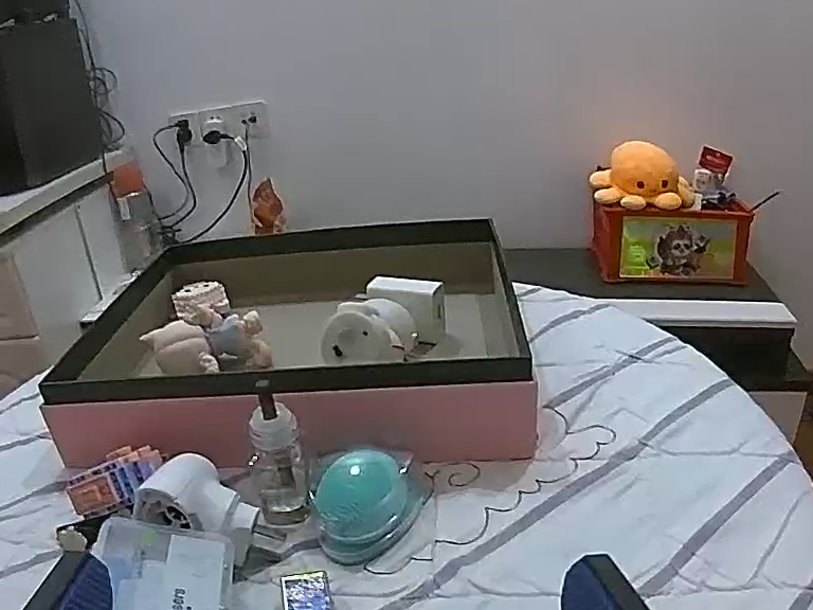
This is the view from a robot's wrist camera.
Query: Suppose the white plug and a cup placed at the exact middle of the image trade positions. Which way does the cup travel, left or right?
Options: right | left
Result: left
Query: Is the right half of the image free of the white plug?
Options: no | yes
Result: yes
